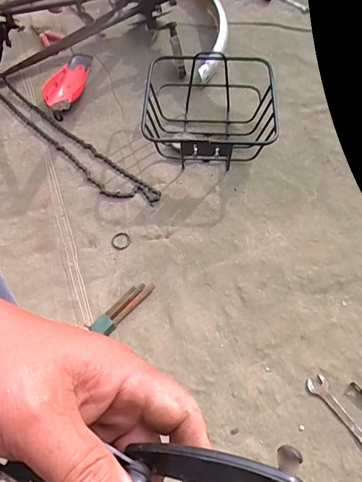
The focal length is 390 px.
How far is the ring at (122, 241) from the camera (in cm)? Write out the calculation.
Edge pixels: (110, 241), (131, 241)
Actual size: about 4.0 cm
Apparent size = 131 - 110 = 21 px
Distance from the camera = focal length * actual size / apparent size = 390 * 4.0 / 21 = 74.3 cm
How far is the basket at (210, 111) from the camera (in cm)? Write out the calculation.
Edge pixels: (141, 110), (278, 110)
Actual size: about 28.9 cm
Apparent size = 278 - 141 = 137 px
Distance from the camera = focal length * actual size / apparent size = 390 * 28.9 / 137 = 82.3 cm
